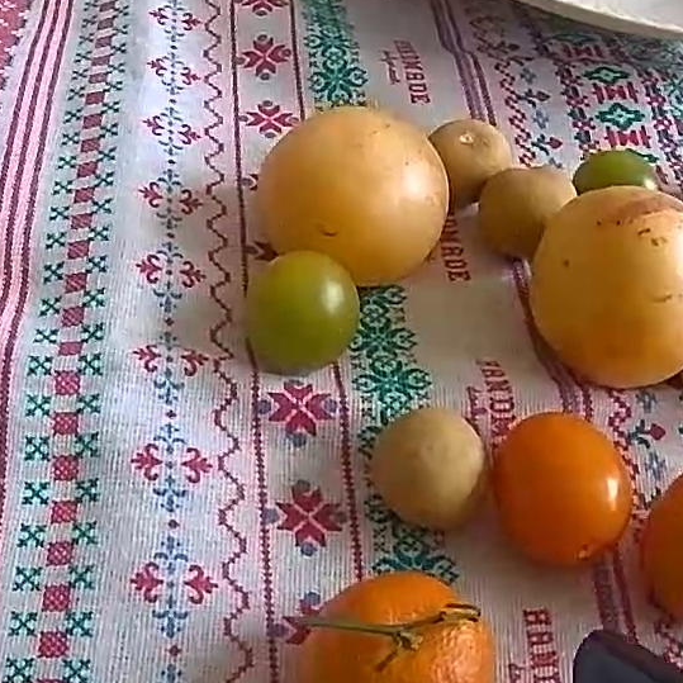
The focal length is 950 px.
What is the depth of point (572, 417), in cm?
20.3
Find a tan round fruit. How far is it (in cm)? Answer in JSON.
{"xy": [626, 271], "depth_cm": 20.3}
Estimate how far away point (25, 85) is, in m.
0.290
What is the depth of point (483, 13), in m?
0.324
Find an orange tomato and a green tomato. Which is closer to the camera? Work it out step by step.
Orange tomato: pixel (555, 477), depth ≈ 19.5 cm
Green tomato: pixel (302, 299), depth ≈ 22.1 cm
Depths: 19.5 < 22.1
Closer: orange tomato
